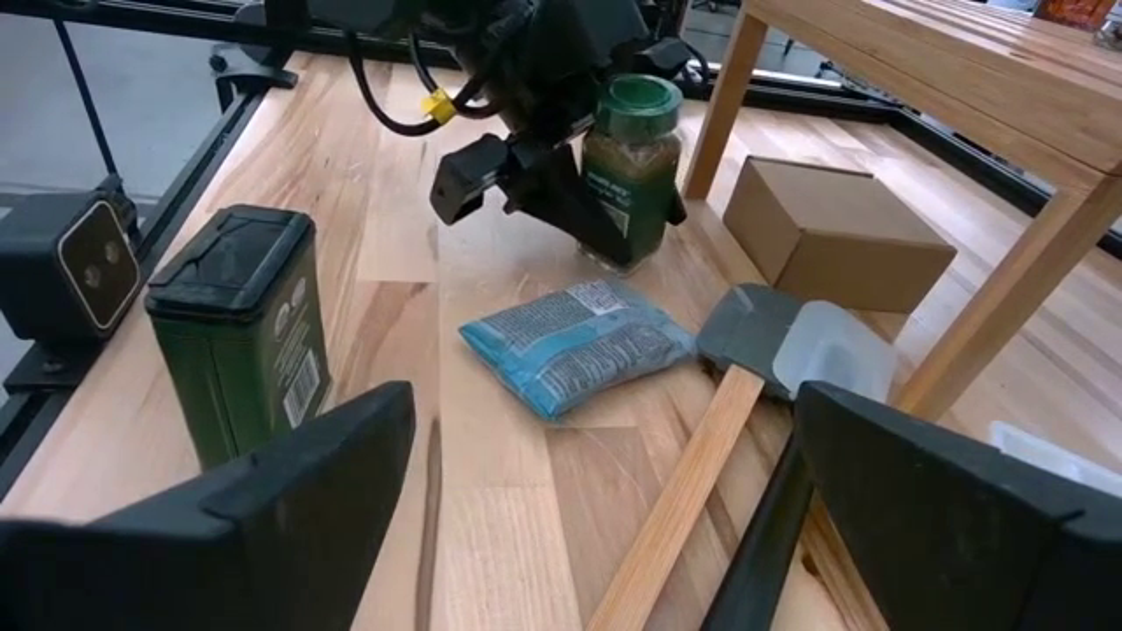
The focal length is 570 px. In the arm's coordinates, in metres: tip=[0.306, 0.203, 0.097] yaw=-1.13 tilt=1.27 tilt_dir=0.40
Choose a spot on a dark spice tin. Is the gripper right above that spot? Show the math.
Dark spice tin: pixel (237, 333)
Going straight down, the gripper lands: below the picture
Gap right in the picture ≈ -0.099 m
Gap up in the picture ≈ 0.050 m
Picture right, in the arm's axes = (cos(yaw), sin(yaw)) = (cos(-1.13), sin(-1.13)) = (0.427, -0.904)
Picture up, in the arm's axes = (-sin(yaw), cos(yaw)) = (0.904, 0.427)
Move = gap right × picture right + gap up × picture up = -0.099 × (0.427, -0.904) + 0.050 × (0.904, 0.427) = (0.003, 0.111) m
New position = tip + move = (0.306, 0.203) + (0.003, 0.111) = (0.309, 0.314) m
Length of the move = √(0.003² + 0.111²) = 0.111 m
Lined up (within 0.02 m)? 0.111 ≥ 0.02, so no
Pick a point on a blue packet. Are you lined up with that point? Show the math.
Blue packet: pixel (570, 342)
Going straight down, the gripper lands: below the picture
Gap right in the picture ≈ 0.006 m
Gap up in the picture ≈ 0.122 m
Picture right, in the arm's axes = (cos(yaw), sin(yaw)) = (cos(-1.13), sin(-1.13)) = (0.427, -0.904)
Picture up, in the arm's axes = (-sin(yaw), cos(yaw)) = (0.904, 0.427)
Move = gap right × picture right + gap up × picture up = 0.006 × (0.427, -0.904) + 0.122 × (0.904, 0.427) = (0.113, 0.047) m
New position = tip + move = (0.306, 0.203) + (0.113, 0.047) = (0.419, 0.250) m
Length of the move = √(0.113² + 0.047²) = 0.122 m
Lined up (within 0.02 m)? 0.122 ≥ 0.02, so no
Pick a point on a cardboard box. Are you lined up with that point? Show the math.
Cardboard box: pixel (838, 228)
Going straight down, the gripper lands: below the picture
Gap right in the picture ≈ 0.164 m
Gap up in the picture ≈ 0.219 m
Picture right, in the arm's axes = (cos(yaw), sin(yaw)) = (cos(-1.13), sin(-1.13)) = (0.427, -0.904)
Picture up, in the arm's axes = (-sin(yaw), cos(yaw)) = (0.904, 0.427)
Move = gap right × picture right + gap up × picture up = 0.164 × (0.427, -0.904) + 0.219 × (0.904, 0.427) = (0.268, -0.055) m
New position = tip + move = (0.306, 0.203) + (0.268, -0.055) = (0.574, 0.148) m
Length of the move = √(0.268² + (-0.055)²) = 0.274 m
Lined up (within 0.02 m)? 0.274 ≥ 0.02, so no
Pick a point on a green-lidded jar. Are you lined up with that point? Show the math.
Green-lidded jar: pixel (633, 158)
Going straight down, the gripper lands: below the picture
Gap right in the picture ≈ 0.032 m
Gap up in the picture ≈ 0.198 m
Picture right, in the arm's axes = (cos(yaw), sin(yaw)) = (cos(-1.13), sin(-1.13)) = (0.427, -0.904)
Picture up, in the arm's axes = (-sin(yaw), cos(yaw)) = (0.904, 0.427)
Move = gap right × picture right + gap up × picture up = 0.032 × (0.427, -0.904) + 0.198 × (0.904, 0.427) = (0.193, 0.056) m
New position = tip + move = (0.306, 0.203) + (0.193, 0.056) = (0.499, 0.259) m
Length of the move = √(0.193² + 0.056²) = 0.201 m
Lined up (within 0.02 m)? 0.201 ≥ 0.02, so no
